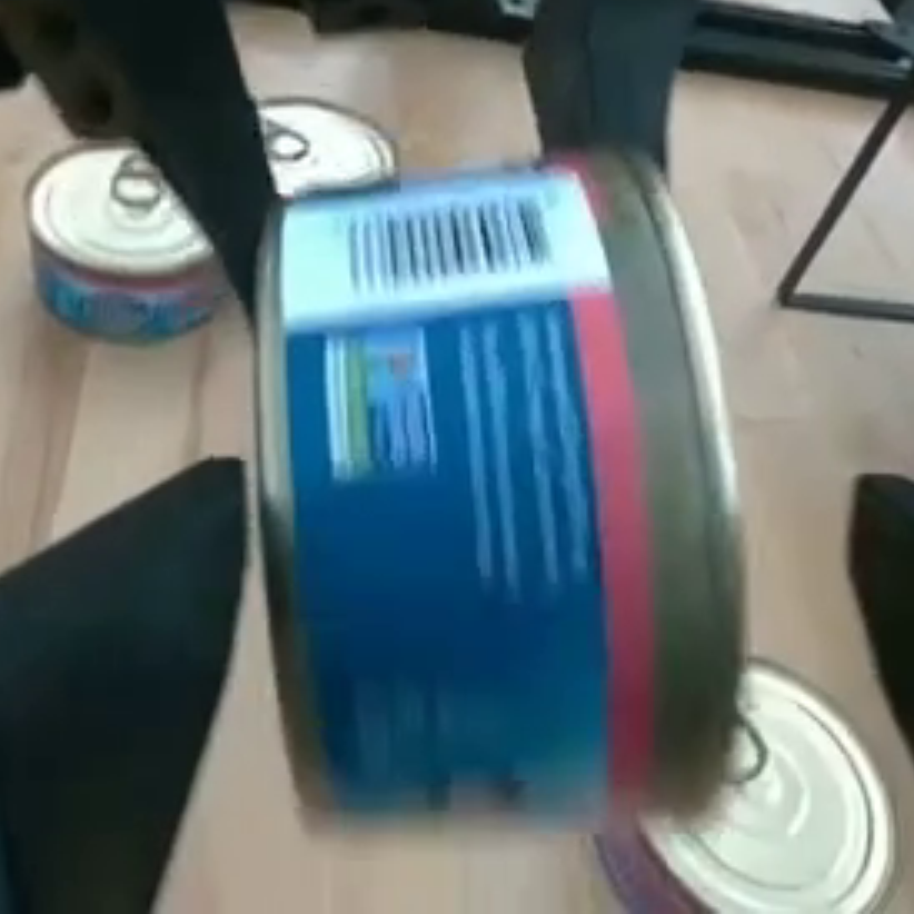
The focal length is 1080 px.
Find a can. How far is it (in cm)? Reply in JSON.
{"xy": [502, 545], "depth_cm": 10.0}
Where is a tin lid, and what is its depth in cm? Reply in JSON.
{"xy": [108, 215], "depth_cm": 43.3}
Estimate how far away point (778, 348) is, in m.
0.536
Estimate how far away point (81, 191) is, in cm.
43.7
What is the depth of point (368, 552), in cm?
10.1
